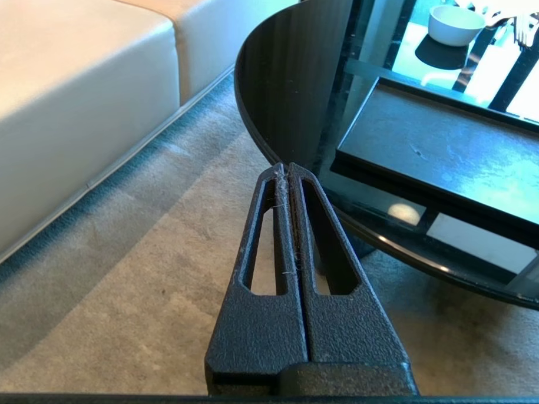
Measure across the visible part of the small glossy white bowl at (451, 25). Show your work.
Physical size ≈ 10.6 cm
Edges: (429, 22), (481, 30)
Apparent size = sqrt((481 - 429)^2 + (30 - 22)^2) = 53 px
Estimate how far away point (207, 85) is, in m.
1.218
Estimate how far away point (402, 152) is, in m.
0.575
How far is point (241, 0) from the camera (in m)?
1.175
